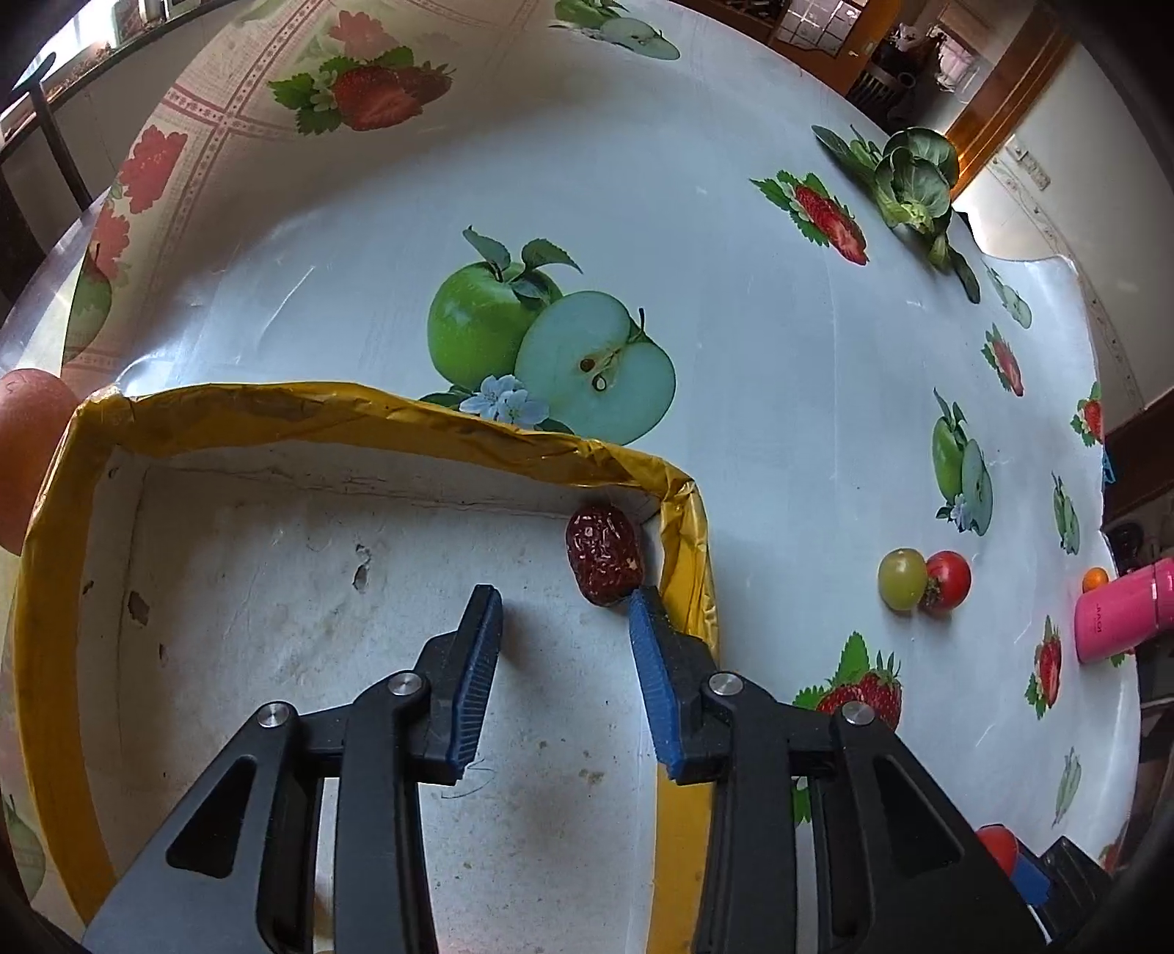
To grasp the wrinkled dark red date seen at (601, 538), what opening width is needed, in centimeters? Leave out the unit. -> 1.9
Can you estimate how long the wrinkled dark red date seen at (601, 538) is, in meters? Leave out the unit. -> 0.028
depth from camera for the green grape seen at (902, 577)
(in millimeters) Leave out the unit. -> 147
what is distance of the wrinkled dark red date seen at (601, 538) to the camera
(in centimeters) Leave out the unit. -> 12.2
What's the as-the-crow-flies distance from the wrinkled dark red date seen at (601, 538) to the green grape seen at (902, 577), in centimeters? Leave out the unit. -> 13.5
